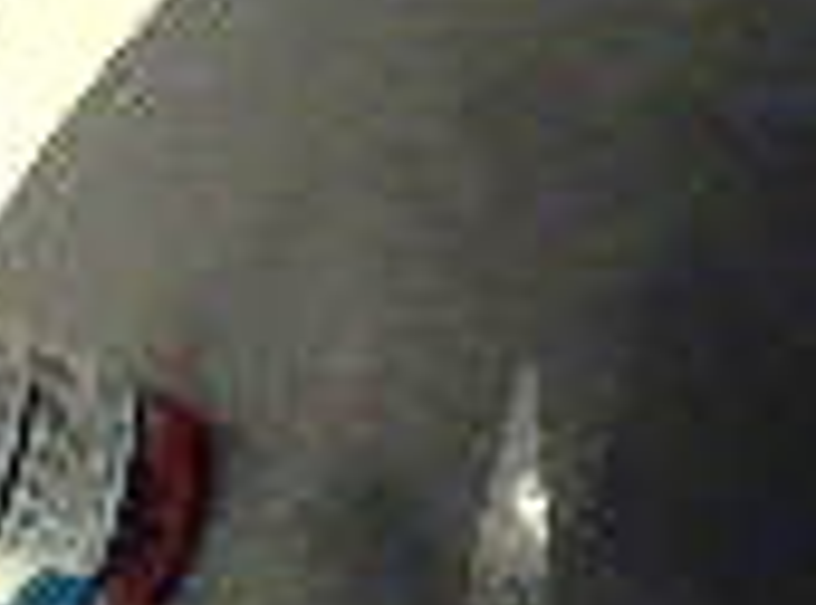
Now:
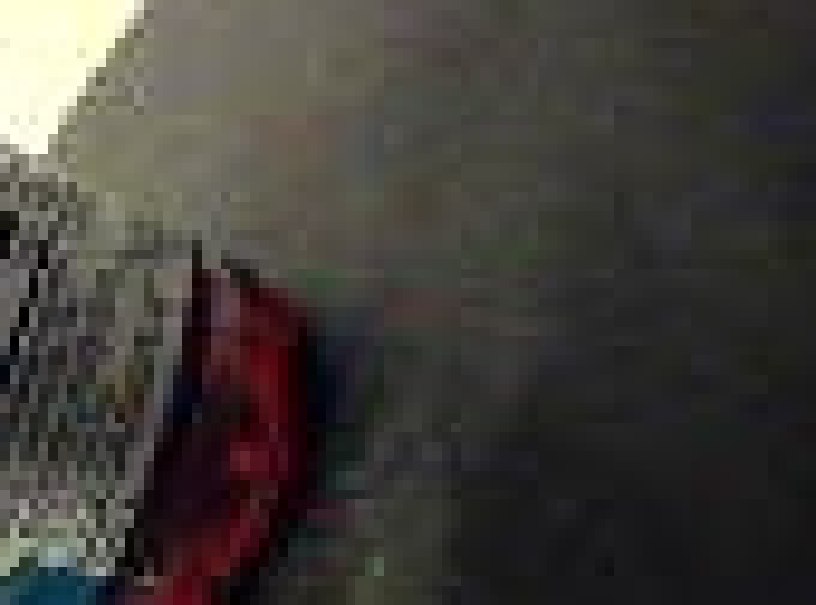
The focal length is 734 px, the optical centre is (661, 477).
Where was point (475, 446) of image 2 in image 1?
[283, 504]
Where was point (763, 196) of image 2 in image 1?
[414, 370]
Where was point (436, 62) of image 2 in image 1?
[277, 252]
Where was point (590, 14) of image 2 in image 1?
[357, 235]
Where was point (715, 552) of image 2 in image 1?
[375, 553]
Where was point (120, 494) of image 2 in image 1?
[96, 532]
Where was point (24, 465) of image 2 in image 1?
[48, 517]
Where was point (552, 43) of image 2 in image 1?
[337, 253]
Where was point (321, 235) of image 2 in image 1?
[209, 369]
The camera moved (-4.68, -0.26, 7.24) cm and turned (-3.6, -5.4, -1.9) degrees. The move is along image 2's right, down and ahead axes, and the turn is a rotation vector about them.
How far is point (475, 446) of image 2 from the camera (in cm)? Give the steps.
Same point in image 1: (283, 504)
Lens distortion: too large to triangulate
Estimated depth ≈ 8.6 cm
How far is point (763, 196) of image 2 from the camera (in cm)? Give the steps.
Same point in image 1: (414, 370)
Lens distortion: too large to triangulate
Estimated depth ≈ 7.6 cm
